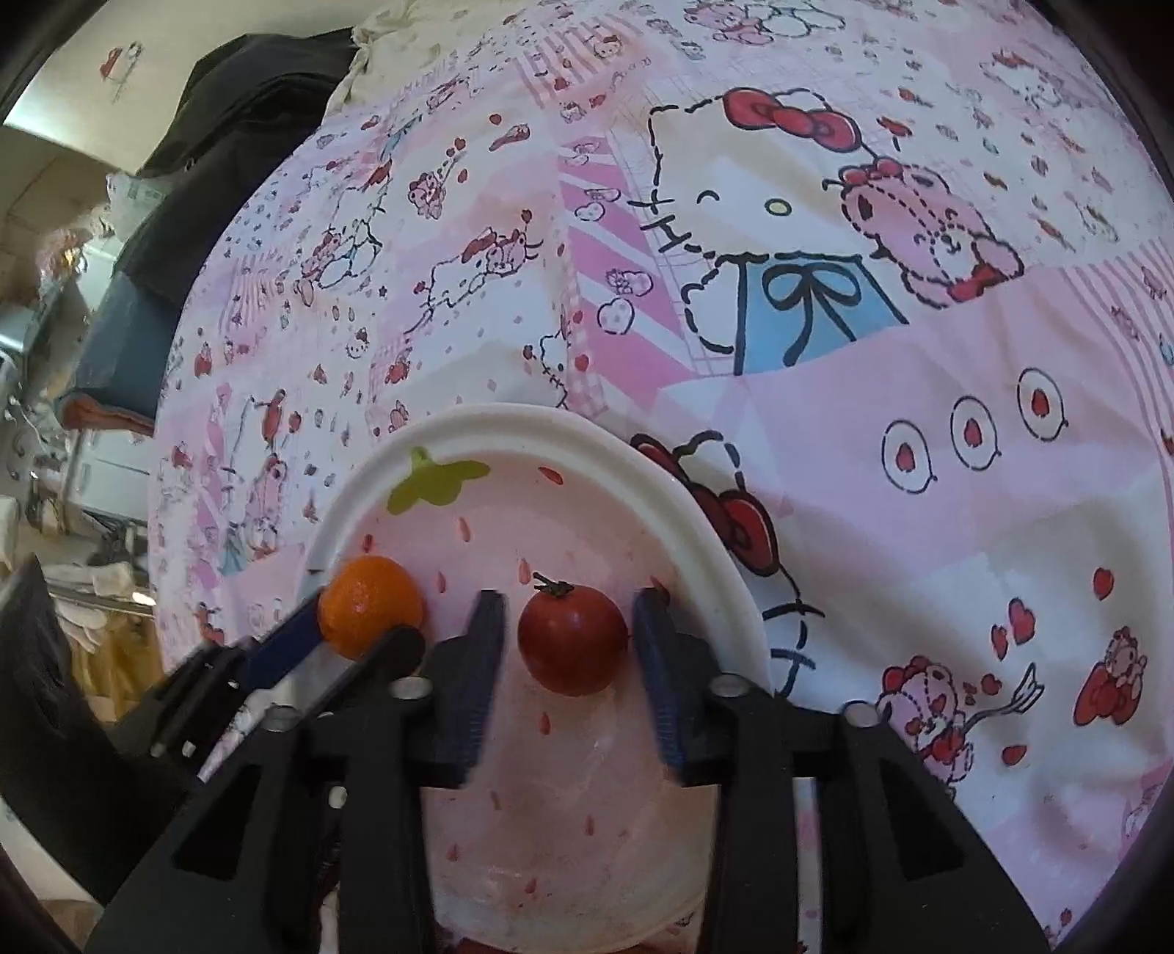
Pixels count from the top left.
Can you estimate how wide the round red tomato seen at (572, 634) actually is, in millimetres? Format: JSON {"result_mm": 30}
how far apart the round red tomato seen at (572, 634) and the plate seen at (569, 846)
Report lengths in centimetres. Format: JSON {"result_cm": 8.5}
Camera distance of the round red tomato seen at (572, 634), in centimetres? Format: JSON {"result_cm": 11.3}
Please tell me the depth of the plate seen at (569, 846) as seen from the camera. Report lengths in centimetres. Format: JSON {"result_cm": 11.9}
